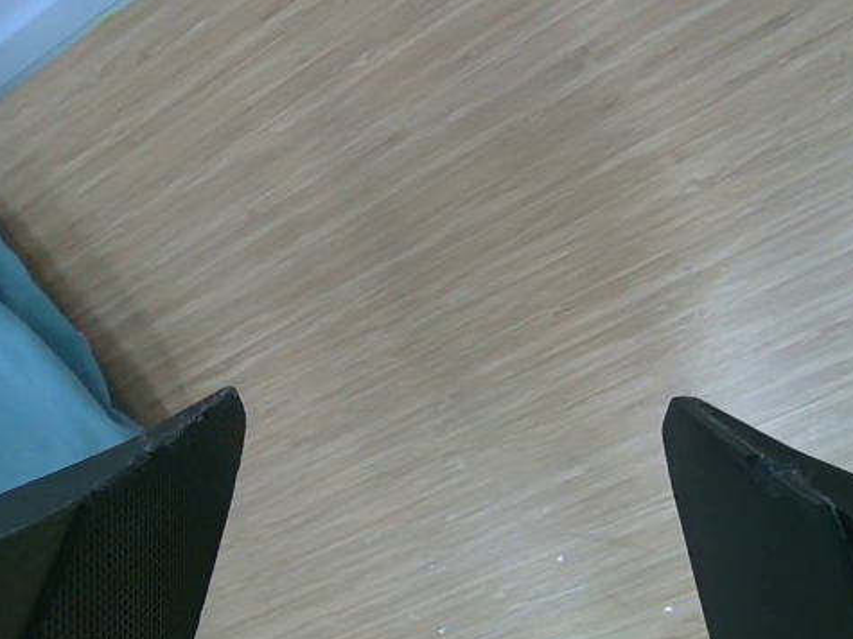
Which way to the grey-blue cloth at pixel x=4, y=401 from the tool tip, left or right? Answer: Left
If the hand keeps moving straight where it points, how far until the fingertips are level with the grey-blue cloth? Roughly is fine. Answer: About 12 centimeters
